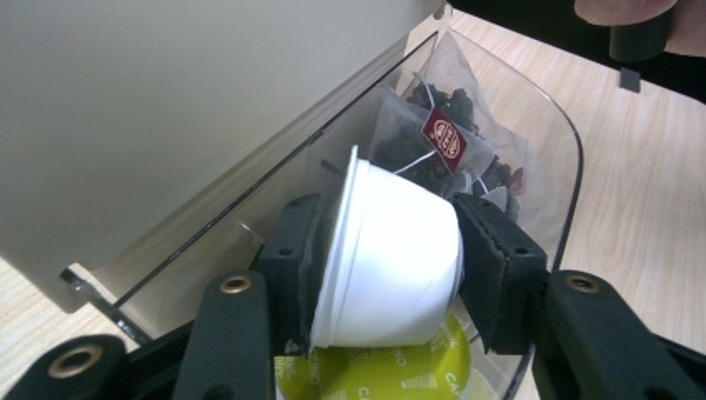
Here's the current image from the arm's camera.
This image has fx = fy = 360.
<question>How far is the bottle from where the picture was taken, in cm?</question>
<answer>not in the image</answer>
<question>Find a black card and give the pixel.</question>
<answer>not found</answer>
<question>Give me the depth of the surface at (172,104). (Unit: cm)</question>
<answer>6.7</answer>
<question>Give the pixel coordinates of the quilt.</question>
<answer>not in frame</answer>
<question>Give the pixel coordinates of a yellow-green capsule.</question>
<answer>(375,375)</answer>
